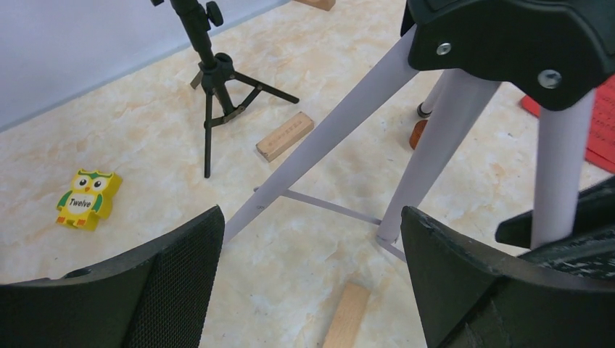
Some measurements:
Q1. Camera distance of the surface at (143, 183)? Reply in plain English.
A1. That's 38.3 centimeters.

Q2. Quick one: depth of the surface at (387, 289)? Reply in plain English.
A2. It's 31.3 centimeters away.

Q3. Range to the surface at (283, 42)? Reply in plain English.
A3. I'd estimate 48.9 centimeters.

Q4. Is the surface at (328, 98) located more distant from the camera compared to the surface at (294, 265)?
A4. Yes.

Q5. I'm checking: the surface at (61, 110) further than 90 centimeters from the camera?
A5. No.

Q6. The surface at (399, 119) is how far from the camera? Reply in plain English.
A6. The depth is 40.9 centimeters.

Q7. what is distance between the surface at (143, 183) and the surface at (387, 289)
Reply in plain English.
A7. Close to 31.0 centimeters.

